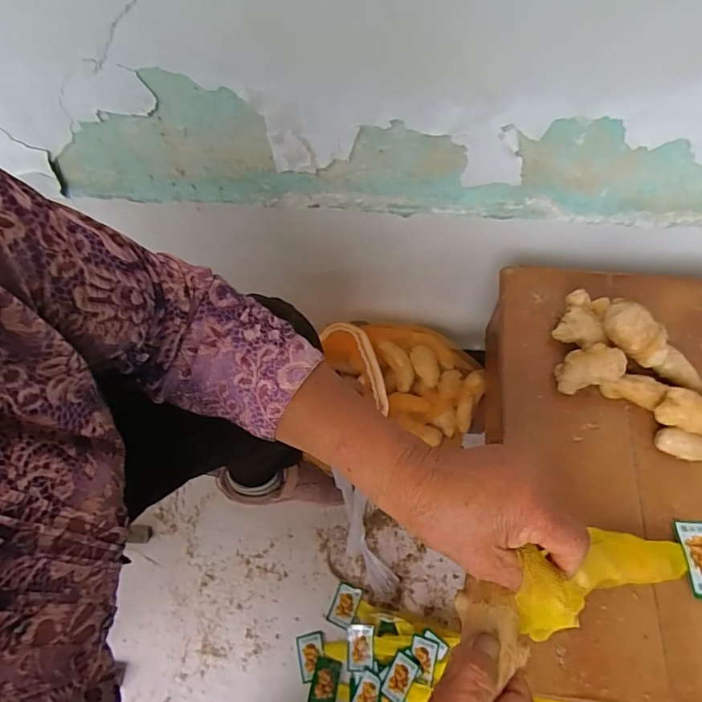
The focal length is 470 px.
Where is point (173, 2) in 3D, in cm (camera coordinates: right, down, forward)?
(-16.8, -33.1, 44.8)

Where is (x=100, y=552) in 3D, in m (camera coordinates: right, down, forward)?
(-0.171, 0.138, 0.323)

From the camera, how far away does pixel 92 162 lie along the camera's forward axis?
606mm

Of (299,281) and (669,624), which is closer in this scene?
(669,624)

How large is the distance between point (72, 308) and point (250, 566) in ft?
2.126

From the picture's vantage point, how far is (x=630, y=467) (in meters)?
0.426

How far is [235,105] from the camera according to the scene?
1.630ft

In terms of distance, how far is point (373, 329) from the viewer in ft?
2.358

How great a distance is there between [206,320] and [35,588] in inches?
7.51

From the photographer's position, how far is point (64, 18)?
0.464m

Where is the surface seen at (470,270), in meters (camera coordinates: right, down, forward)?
(0.162, -0.109, 0.640)

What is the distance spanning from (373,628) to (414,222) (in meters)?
0.591

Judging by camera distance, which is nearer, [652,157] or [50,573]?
[50,573]

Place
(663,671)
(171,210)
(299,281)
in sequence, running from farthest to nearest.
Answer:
(299,281) → (171,210) → (663,671)

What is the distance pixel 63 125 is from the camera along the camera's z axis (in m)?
0.565

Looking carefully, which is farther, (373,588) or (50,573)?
(373,588)

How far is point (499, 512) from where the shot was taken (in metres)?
0.268

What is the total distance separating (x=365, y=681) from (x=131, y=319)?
644mm

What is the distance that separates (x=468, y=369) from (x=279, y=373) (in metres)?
0.421

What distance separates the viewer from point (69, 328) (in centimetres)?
27.5

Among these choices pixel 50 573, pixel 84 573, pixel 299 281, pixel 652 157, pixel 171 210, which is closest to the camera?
pixel 50 573

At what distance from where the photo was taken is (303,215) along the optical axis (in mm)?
609

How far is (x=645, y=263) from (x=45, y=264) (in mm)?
640
